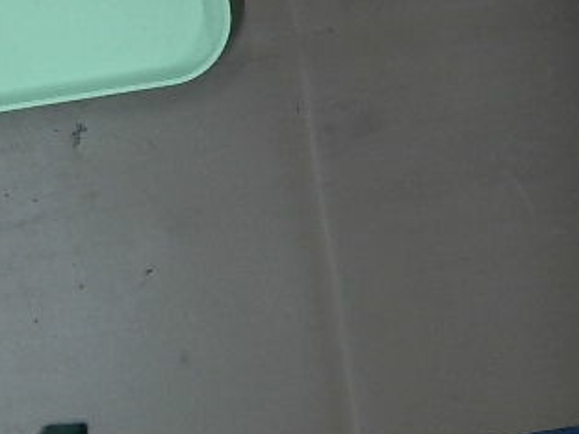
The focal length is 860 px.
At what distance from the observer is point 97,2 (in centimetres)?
43.1

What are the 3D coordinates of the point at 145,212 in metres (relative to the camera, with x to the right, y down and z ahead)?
(-0.076, -0.003, 0.457)

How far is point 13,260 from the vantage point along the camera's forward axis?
18.15 inches

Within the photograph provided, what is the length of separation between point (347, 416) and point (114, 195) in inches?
6.92

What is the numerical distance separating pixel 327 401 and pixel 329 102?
0.164 m

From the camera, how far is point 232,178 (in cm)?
45.5

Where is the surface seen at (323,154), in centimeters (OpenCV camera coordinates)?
(1.8, -3.3, 45.3)

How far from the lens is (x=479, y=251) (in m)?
0.467

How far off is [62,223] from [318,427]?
0.178m

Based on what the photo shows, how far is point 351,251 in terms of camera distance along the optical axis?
465mm

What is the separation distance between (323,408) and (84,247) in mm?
157

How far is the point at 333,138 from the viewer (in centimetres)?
45.1

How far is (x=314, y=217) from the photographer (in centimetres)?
46.1

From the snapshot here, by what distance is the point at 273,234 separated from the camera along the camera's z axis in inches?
18.19

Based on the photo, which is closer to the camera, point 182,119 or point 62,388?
point 182,119

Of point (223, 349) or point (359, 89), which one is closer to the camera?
point (359, 89)

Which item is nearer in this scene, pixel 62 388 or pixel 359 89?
pixel 359 89

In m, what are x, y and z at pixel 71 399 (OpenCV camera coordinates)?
(-0.119, 0.099, 0.479)

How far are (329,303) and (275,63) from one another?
132mm

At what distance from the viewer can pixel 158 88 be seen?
443 millimetres

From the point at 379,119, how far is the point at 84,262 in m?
0.174
